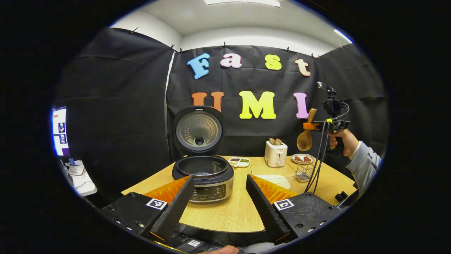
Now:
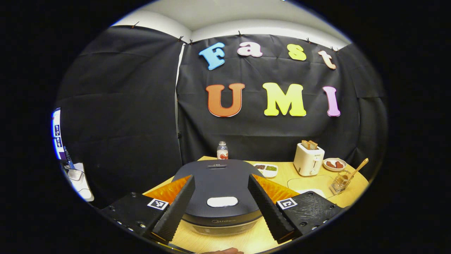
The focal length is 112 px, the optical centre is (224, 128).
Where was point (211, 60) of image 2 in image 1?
[197, 69]
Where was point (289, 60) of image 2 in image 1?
[265, 70]
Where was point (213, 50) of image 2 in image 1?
[200, 60]
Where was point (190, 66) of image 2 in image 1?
[179, 74]
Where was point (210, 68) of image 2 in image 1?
[195, 77]
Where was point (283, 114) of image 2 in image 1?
[255, 117]
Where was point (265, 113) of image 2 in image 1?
[240, 116]
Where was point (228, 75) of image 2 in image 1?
[210, 84]
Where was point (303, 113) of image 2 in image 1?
[274, 116]
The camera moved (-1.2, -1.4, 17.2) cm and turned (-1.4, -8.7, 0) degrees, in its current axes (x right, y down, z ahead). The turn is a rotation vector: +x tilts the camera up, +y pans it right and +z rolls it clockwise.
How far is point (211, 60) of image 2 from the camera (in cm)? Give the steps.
In image 1: (197, 69)
Lens distortion: too large to triangulate
Estimated depth ≈ 82.6 cm
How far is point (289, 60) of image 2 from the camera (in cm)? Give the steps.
In image 1: (265, 70)
Lens distortion: too large to triangulate
Estimated depth ≈ 64.5 cm
